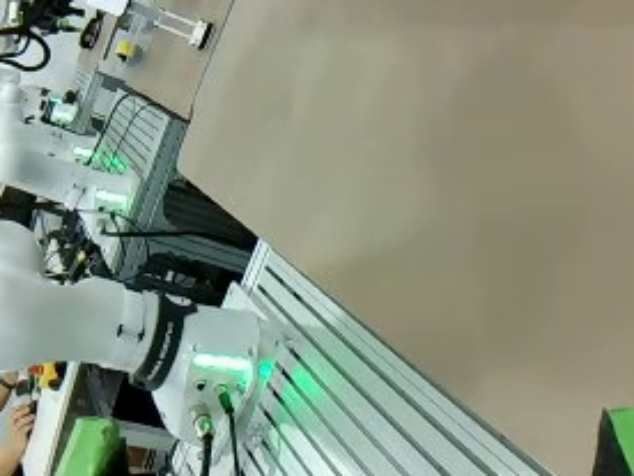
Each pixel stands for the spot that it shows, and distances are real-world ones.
Between the spot at (161, 129) and the spot at (127, 56), the distance is 0.76m.
Seen from the camera, the spot at (88, 208) lies at a depth of 2.12m.
The spot at (219, 336) lies at roughly 1.08m from the camera.
The spot at (127, 56) is at a depth of 2.72m.
When the spot at (244, 327) and the spot at (577, 49) are compared by camera distance, the farther is the spot at (244, 327).
